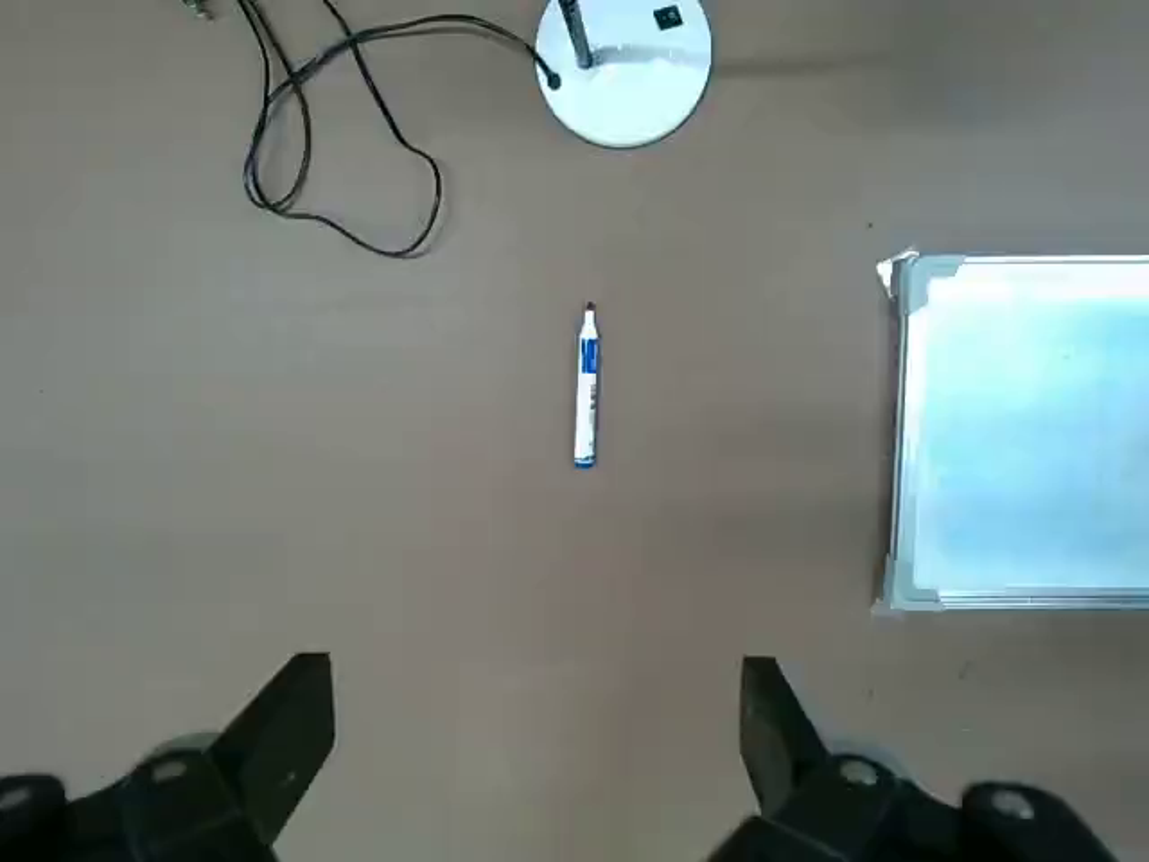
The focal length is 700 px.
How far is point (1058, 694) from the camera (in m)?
0.609
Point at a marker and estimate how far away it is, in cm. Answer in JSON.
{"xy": [587, 336], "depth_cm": 57.8}
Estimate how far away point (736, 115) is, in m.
0.558
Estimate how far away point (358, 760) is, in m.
0.634
